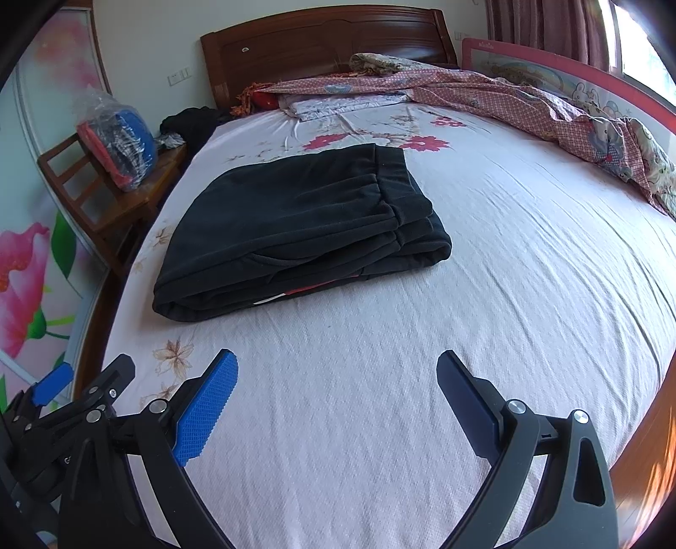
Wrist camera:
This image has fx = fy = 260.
- closer: the spot at (x=314, y=349) or the spot at (x=282, y=307): the spot at (x=314, y=349)
- the spot at (x=226, y=254) depth estimate: 8.2 inches
- the spot at (x=483, y=327) observed depth: 7.8 inches
